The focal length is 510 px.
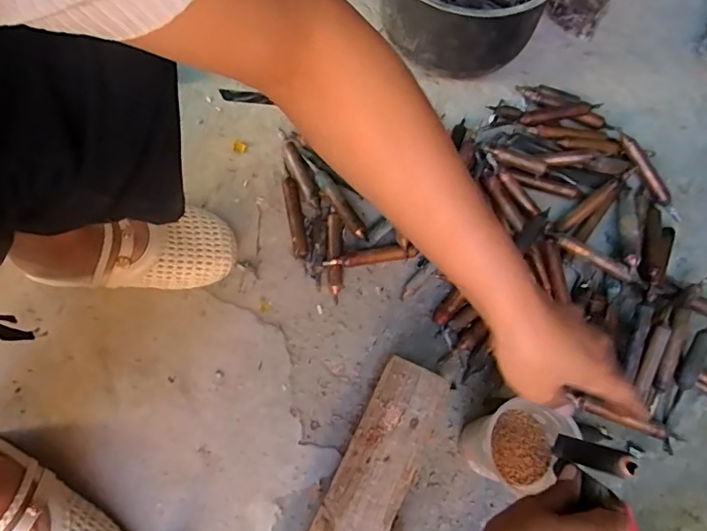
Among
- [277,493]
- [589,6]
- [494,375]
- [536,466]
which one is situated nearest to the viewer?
[536,466]

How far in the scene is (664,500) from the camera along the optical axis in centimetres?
56.4

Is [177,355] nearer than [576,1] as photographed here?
Yes

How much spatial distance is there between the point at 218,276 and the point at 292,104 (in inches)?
12.96

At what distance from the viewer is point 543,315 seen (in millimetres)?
320

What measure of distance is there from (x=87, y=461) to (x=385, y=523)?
324 mm

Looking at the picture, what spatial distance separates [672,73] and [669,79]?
0.02m

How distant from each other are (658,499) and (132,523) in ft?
1.87

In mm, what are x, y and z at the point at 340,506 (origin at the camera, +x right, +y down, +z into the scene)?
(-13, 239, 501)

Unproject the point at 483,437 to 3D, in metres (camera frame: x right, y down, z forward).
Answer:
(0.123, 0.163, 0.480)

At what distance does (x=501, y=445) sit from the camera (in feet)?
1.60

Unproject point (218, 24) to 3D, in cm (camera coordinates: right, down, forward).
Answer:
(-6.2, -11.1, 23.2)

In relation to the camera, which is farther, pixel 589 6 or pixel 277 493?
pixel 589 6

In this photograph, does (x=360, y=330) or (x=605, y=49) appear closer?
(x=360, y=330)

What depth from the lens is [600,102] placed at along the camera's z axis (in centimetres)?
69.3

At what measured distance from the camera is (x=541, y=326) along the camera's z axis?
323 millimetres

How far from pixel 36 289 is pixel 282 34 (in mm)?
496

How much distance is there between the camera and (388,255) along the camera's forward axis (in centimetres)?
62.2

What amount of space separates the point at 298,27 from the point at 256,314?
402 millimetres

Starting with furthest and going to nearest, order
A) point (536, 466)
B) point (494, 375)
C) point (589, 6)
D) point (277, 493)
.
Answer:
point (589, 6), point (494, 375), point (277, 493), point (536, 466)

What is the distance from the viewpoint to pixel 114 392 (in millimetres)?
566

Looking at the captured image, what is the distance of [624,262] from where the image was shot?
60.9cm

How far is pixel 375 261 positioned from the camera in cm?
62.2
